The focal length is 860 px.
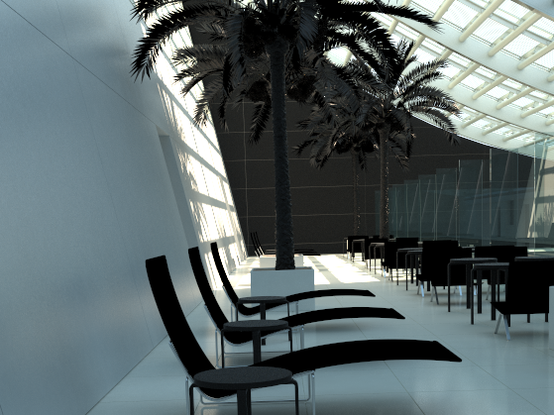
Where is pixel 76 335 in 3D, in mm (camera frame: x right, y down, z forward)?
(-1544, 985, 6635)

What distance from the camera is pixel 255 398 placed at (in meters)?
6.65

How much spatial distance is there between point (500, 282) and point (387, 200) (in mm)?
13794

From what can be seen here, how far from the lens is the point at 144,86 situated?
52.0ft

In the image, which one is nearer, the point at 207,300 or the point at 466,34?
the point at 207,300

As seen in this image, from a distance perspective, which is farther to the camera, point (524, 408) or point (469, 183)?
point (469, 183)

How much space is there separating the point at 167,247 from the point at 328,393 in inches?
268

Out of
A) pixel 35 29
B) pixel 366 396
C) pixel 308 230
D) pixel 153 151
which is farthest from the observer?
pixel 308 230

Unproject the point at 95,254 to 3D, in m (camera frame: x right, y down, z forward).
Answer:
(-1.69, 0.44, 8.11)

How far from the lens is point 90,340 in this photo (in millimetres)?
7010

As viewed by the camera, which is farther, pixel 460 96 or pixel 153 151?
pixel 460 96

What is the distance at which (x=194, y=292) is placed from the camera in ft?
49.2

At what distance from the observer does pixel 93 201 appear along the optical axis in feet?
28.5

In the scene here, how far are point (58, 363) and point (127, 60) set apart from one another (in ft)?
30.1

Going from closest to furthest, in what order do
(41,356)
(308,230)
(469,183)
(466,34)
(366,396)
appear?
(41,356)
(366,396)
(469,183)
(466,34)
(308,230)

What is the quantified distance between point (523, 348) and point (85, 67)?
587 cm

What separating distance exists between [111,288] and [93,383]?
5.79ft

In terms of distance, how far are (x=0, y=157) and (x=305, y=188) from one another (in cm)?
3286

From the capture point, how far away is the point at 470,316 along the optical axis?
39.3 feet

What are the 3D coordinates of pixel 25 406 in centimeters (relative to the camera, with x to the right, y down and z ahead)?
(-149, 118, 504)

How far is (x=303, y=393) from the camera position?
682 cm

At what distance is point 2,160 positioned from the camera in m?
6.07

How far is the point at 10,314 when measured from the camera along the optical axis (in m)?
5.28
